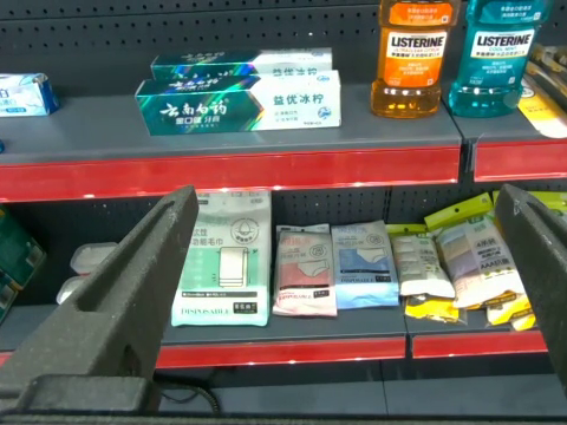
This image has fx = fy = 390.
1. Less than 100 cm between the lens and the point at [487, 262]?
yes
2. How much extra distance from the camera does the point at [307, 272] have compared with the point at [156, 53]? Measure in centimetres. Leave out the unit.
12.0
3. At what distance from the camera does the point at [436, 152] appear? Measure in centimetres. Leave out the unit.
37.7
